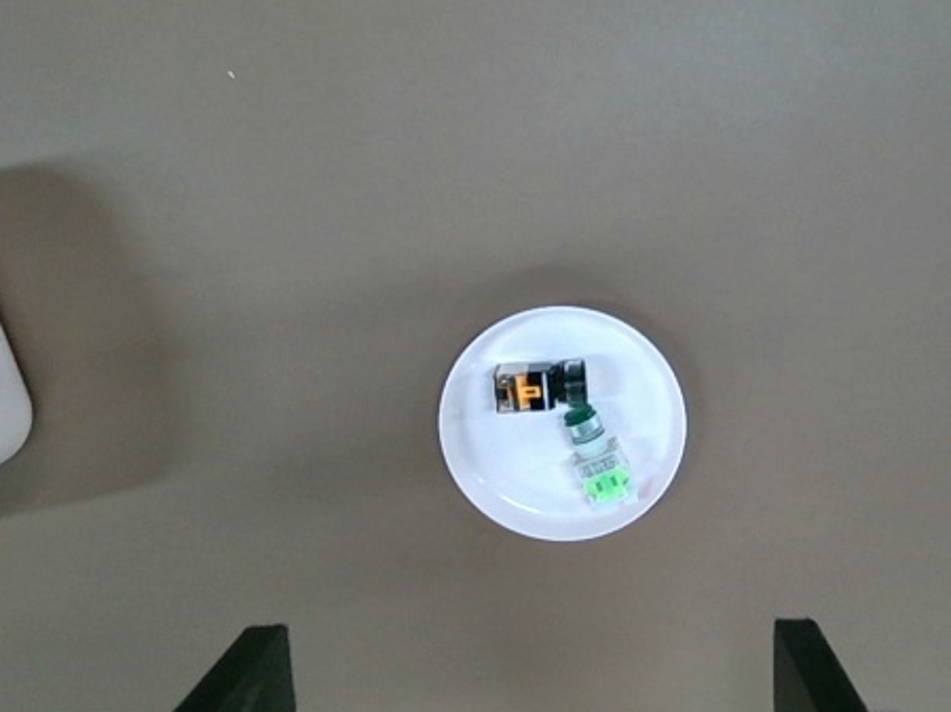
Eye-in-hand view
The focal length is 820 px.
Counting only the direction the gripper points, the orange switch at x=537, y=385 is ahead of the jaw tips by 42 centimeters.
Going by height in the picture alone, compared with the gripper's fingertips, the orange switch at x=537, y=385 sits higher.
